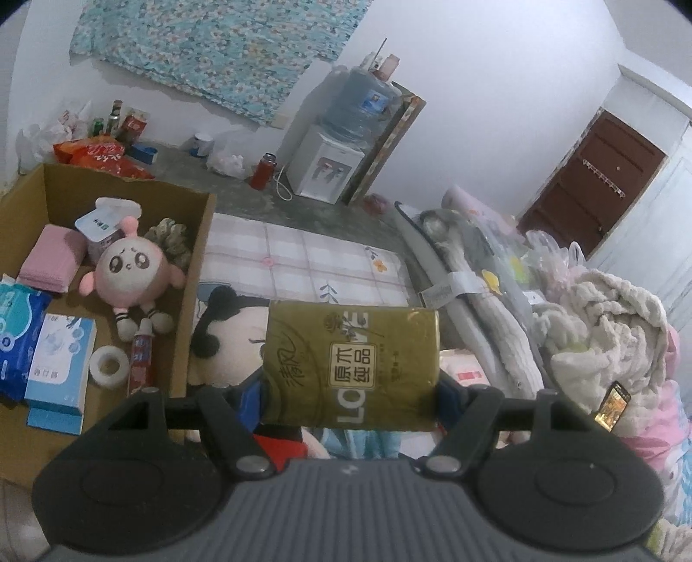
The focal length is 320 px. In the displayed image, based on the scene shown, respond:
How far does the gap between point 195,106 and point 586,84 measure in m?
2.838

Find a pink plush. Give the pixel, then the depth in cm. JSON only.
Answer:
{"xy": [130, 277], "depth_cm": 29.5}

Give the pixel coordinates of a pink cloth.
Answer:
(52, 260)

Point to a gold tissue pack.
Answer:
(353,355)

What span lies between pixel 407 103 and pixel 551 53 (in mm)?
1306

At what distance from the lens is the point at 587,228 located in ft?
6.942

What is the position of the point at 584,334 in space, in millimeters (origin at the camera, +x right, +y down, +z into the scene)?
(521, 88, 573)

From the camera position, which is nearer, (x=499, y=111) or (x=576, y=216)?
(x=499, y=111)

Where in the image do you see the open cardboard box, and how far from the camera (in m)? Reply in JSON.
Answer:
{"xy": [193, 277], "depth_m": 0.277}

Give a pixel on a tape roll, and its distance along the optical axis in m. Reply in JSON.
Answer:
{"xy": [106, 365], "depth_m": 0.266}

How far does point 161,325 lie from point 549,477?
14.71 inches

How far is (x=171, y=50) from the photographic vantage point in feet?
3.282

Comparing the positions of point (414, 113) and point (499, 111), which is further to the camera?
point (499, 111)

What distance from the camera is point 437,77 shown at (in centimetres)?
150.0

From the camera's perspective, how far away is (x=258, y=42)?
1.133 metres

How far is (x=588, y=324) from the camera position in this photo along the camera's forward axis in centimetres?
60.7

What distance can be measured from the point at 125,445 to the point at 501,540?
8.0 centimetres

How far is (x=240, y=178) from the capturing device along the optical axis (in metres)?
1.470

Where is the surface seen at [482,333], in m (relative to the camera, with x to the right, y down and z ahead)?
(0.244, 0.069, 0.555)

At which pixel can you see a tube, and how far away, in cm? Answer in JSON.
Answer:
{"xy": [141, 359], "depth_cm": 27.9}

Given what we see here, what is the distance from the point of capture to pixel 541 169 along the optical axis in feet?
7.366

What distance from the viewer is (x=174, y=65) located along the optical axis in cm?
106.4

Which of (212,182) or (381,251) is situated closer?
(381,251)
